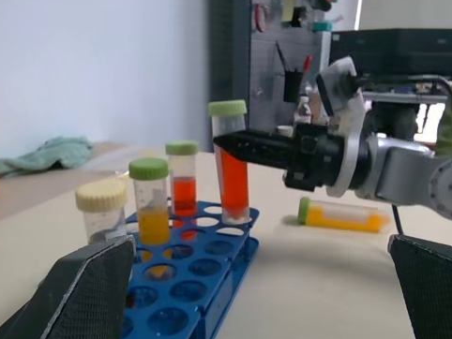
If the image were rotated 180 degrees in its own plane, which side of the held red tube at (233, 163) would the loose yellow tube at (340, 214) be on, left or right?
left
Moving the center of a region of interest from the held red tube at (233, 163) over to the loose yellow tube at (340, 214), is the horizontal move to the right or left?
right
